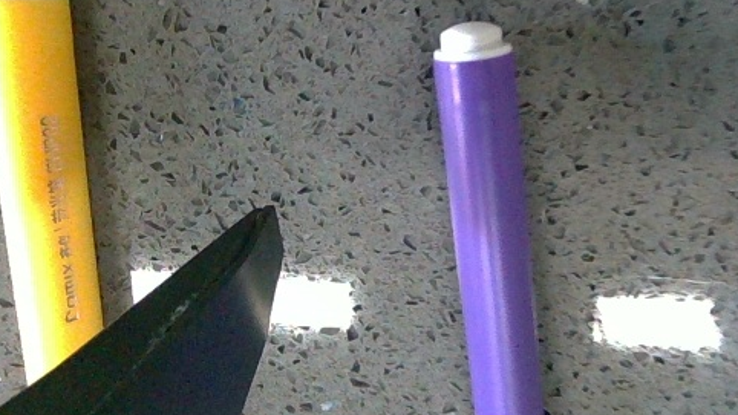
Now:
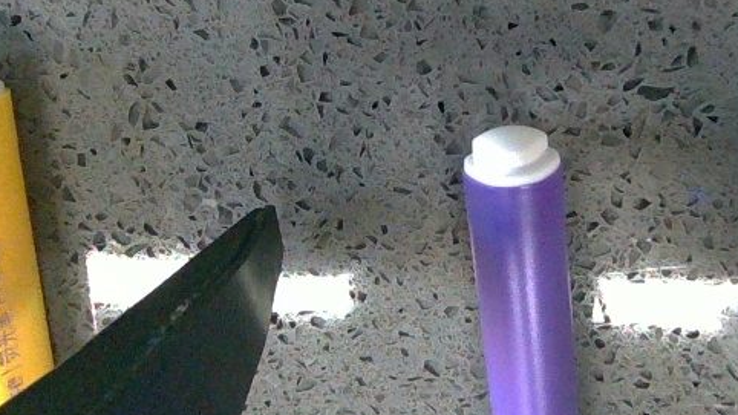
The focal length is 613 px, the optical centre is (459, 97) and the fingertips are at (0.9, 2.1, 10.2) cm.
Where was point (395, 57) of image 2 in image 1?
out of view
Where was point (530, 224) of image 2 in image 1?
[485, 97]
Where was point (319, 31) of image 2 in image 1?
out of view
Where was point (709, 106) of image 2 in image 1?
[636, 11]
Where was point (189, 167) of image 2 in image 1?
[210, 64]
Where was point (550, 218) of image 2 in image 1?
[502, 93]
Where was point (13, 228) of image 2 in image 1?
[67, 110]
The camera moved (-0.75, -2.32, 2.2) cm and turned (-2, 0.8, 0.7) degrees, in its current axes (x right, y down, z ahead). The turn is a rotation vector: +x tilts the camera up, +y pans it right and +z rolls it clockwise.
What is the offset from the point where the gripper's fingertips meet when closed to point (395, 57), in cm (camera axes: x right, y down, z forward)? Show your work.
In image 1: out of view, so can't triangulate
Depth: about 10.0 cm
Right of the camera = (x - centre x) * depth / focal length = (395 - 459) * 10.0 / 613 = -1.0 cm
Down from the camera = (y - centre y) * depth / focal length = (57 - 97) * 10.0 / 613 = -0.7 cm
From the fingertips = (right, down, depth) - fingertips = (-1.0, -0.7, 10.0) - (0.9, 2.1, 10.2) = (-1.9, -2.8, -0.2) cm
Between the fingers? no
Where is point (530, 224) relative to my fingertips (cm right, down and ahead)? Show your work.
In image 1: (485, 97)
Lens distortion: small
Corrected for the turn = (485, 97) rotated by (2, -0.8, -0.7) degrees = (476, 75)
Disparity in y = 75 - 224 = -149 px
Pixels from centre = 75 - 97 = -22 px
Depth = (focal length * move down - pixels from centre * move ahead) / disparity = (613 * (-2.32) - (-22) * 2.2) / (-149) = (-1422.16 - (-48.4)) / (-149) = -1373.76 / (-149) = 9.2 cm
Right of the camera = (x - centre x) * depth / focal length = (530 - 459) * 9.2 / 613 = 1.1 cm
Down from the camera = (y - centre y) * depth / focal length = (224 - 97) * 9.2 / 613 = 1.9 cm
From the fingertips = (right, down, depth) - fingertips = (1.1, 1.9, 9.2) - (0.9, 2.1, 10.2) = (0.2, -0.2, -1.0) cm
Between the fingers? yes
